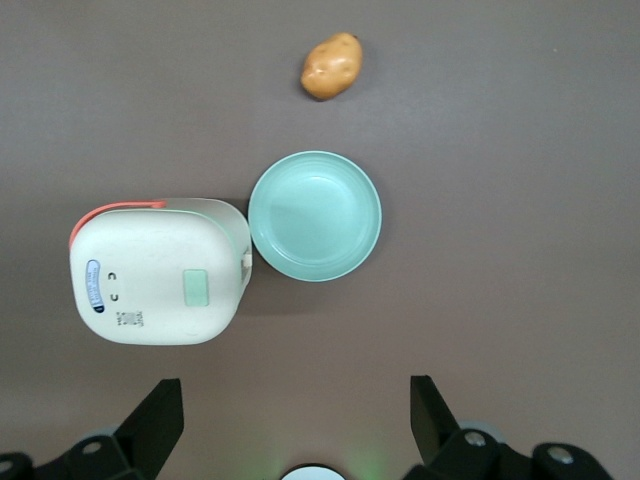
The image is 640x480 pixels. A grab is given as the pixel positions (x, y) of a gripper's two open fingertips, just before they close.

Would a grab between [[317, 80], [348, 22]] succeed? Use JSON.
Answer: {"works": false, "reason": "finger_hits_object"}

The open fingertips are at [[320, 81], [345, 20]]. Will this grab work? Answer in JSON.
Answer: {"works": false, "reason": "finger_hits_object"}

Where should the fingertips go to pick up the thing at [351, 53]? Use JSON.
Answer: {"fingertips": [[315, 39], [348, 97]]}

